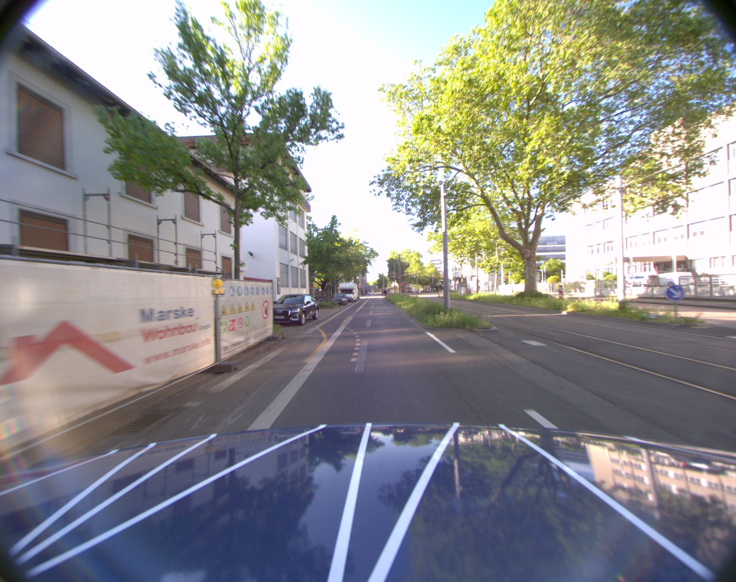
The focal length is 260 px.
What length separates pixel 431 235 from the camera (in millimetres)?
45005

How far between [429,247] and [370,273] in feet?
54.9

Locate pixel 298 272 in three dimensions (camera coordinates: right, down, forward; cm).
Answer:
(-822, -251, 2981)

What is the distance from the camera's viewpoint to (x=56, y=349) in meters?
2.69

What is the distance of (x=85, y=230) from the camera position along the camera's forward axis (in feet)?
26.2

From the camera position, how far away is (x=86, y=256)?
801cm

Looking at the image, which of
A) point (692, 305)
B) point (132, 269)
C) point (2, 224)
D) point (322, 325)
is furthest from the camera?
point (692, 305)

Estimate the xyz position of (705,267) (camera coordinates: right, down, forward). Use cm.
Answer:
(4723, -371, 3633)

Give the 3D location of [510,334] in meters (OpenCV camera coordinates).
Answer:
(5.03, 1.43, 9.21)

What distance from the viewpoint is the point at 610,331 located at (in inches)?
361

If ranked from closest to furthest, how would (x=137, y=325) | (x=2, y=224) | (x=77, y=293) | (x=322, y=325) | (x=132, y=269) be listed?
(x=77, y=293)
(x=137, y=325)
(x=2, y=224)
(x=132, y=269)
(x=322, y=325)

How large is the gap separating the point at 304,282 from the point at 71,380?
29883mm

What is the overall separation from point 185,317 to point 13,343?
6.82 feet

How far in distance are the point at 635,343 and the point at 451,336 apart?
4856 mm

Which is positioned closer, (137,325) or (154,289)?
(137,325)

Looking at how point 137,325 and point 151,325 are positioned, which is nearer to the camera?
point 137,325

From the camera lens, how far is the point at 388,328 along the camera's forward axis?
11.0 metres

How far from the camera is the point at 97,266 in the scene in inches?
299

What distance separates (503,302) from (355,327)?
16101 millimetres

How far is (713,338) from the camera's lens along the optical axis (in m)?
7.58

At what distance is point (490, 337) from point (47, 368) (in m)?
9.39

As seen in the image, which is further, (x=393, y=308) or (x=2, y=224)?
(x=393, y=308)

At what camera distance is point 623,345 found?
6.95 meters
